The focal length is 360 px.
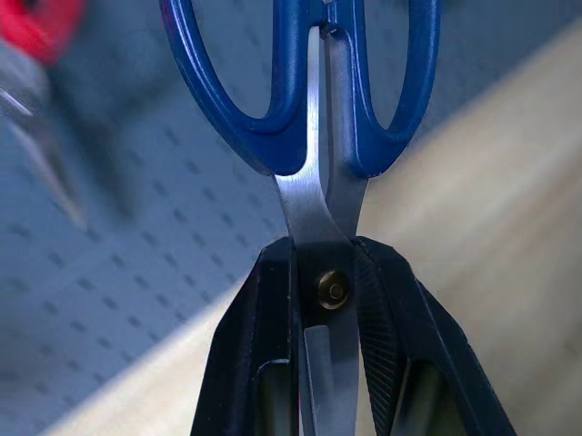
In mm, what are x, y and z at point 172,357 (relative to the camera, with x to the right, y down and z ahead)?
(-86, 101, 262)

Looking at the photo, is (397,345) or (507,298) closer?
(397,345)

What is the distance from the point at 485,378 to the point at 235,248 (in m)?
0.201

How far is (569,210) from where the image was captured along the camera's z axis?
254 millimetres

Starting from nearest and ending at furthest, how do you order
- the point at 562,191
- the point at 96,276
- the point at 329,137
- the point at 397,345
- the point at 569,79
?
1. the point at 397,345
2. the point at 329,137
3. the point at 96,276
4. the point at 562,191
5. the point at 569,79

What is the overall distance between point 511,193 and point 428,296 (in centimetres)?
25.5

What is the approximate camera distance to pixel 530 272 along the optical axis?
0.236m

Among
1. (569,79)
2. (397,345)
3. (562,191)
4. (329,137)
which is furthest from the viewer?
(569,79)

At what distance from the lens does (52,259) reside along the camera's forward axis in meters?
0.195

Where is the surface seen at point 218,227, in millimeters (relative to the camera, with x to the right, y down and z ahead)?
(-47, 5, 235)

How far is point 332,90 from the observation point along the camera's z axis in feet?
0.308

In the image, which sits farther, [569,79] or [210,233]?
[569,79]

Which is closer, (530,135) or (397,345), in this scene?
(397,345)

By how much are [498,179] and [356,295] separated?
25.3 cm

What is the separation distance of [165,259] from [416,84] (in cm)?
18.2

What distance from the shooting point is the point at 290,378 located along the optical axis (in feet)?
0.201

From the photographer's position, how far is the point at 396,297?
7.0cm

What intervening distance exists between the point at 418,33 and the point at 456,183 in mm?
213

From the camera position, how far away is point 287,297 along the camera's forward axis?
0.070m

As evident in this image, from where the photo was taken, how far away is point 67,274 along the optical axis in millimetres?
204

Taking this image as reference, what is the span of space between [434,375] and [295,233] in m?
0.046

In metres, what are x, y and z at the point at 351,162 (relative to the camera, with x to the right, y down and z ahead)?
(0.016, -0.015, 0.095)

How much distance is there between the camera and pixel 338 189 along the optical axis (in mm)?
96
